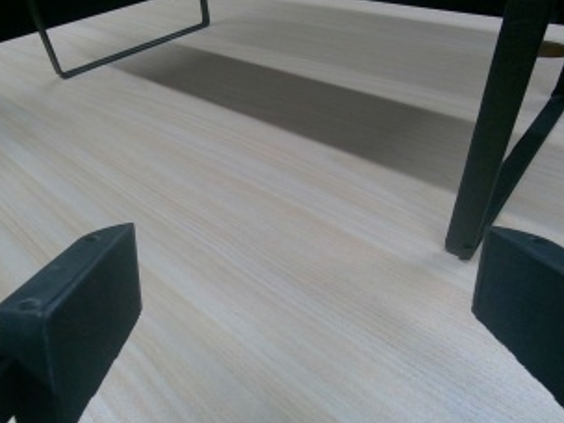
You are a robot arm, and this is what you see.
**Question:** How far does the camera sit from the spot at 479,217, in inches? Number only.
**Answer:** 9.3

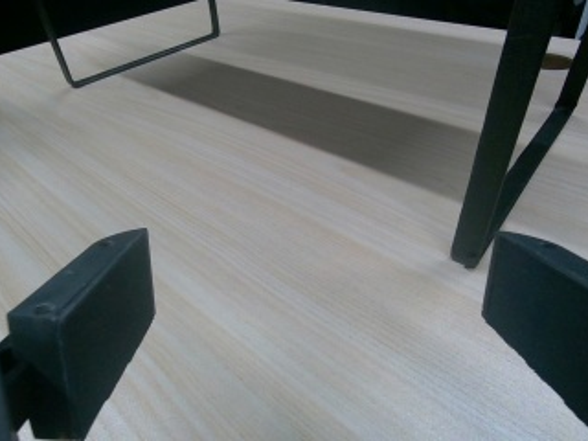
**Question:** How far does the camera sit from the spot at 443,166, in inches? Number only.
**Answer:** 13.9

